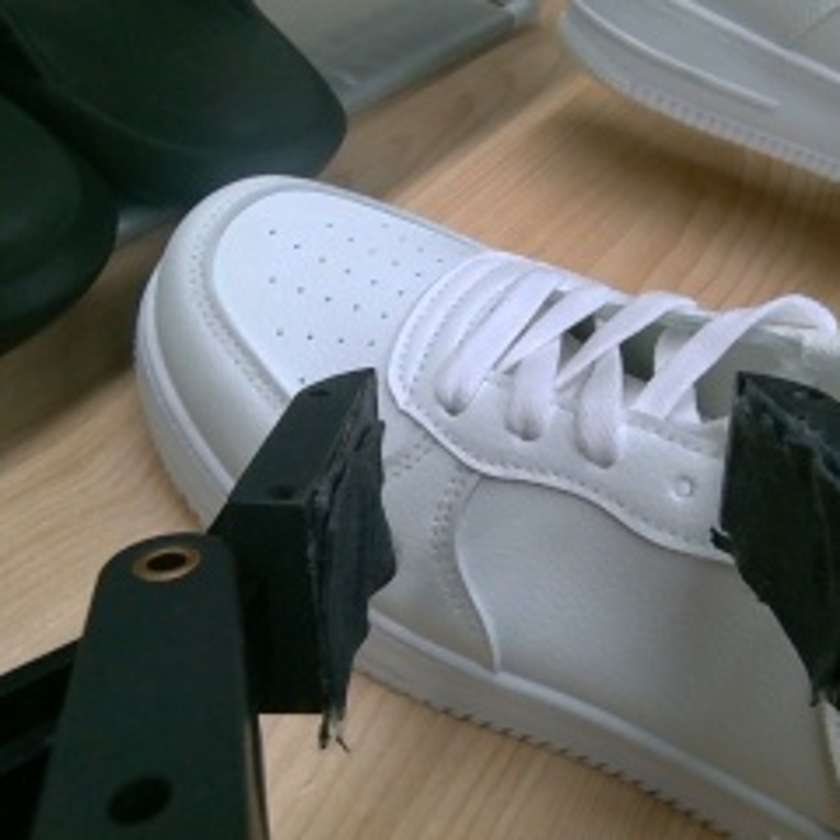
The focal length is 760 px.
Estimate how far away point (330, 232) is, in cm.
18.8
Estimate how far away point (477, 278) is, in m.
0.179
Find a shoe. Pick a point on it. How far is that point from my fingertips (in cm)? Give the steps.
Where the fingertips would meet: pixel (544, 470), depth ≈ 11.4 cm
Shoe: pixel (568, 621), depth ≈ 15.6 cm
Ahead = object depth − fingertip depth = 15.6 − 11.4 = 4.2 cm
Right of the fingertips ≈ 0.9 cm
Down from the fingertips ≈ 3.4 cm
Distance = √(ahead² + right² + down²) = √(4.2² + 0.9² + 3.4²) = 5.5 cm
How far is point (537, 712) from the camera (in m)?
0.171
